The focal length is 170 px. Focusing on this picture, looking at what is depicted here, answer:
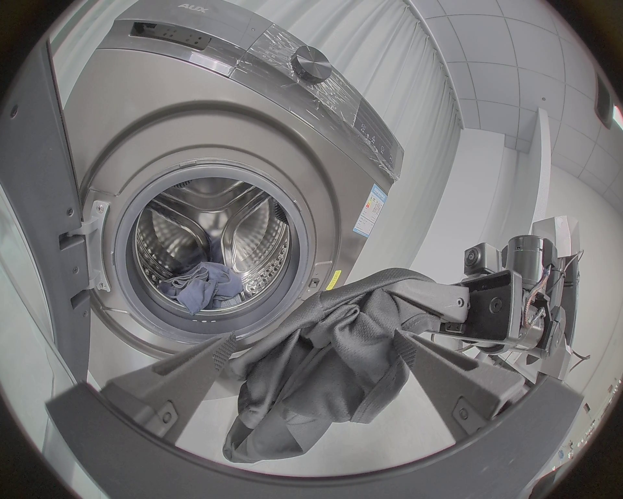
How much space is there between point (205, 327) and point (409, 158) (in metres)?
1.732

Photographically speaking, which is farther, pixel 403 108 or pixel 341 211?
pixel 403 108

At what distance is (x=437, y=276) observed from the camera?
1.939 metres

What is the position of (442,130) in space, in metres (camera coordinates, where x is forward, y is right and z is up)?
(1.410, 1.556, 1.415)

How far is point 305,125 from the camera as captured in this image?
20.1cm

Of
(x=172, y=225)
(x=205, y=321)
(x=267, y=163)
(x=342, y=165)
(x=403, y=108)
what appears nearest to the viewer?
(x=267, y=163)

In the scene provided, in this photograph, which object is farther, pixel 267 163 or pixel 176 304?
pixel 176 304

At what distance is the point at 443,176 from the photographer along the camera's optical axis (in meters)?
1.804

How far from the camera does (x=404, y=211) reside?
1.525 metres

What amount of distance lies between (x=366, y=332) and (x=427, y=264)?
2.529m

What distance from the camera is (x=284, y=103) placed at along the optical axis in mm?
174

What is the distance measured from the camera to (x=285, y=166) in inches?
8.94

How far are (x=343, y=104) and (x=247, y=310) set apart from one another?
44.2 centimetres

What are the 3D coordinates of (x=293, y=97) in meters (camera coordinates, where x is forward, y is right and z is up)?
(0.174, -0.023, 0.198)

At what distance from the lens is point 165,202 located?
0.362 meters

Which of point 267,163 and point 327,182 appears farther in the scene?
point 327,182

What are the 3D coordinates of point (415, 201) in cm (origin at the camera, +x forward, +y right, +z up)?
(158.0, 110.6, 51.1)

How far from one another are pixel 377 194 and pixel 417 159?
1.485 meters

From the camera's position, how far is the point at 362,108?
23.2 centimetres

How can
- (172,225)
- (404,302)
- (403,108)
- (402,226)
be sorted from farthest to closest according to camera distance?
(402,226), (403,108), (172,225), (404,302)

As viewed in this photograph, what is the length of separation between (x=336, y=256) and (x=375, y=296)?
246 millimetres

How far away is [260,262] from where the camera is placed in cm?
62.8

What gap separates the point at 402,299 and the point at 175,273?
61.8 centimetres
